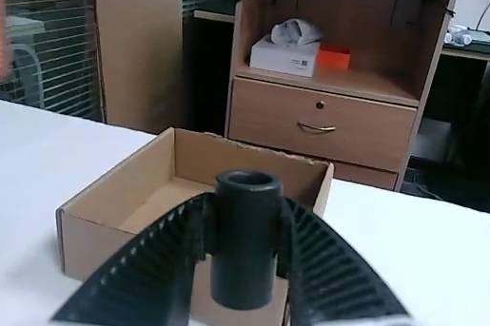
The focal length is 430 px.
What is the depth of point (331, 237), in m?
0.109
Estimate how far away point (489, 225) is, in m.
0.402
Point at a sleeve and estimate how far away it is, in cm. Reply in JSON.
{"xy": [247, 238], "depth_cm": 12.4}
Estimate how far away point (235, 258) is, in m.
0.126
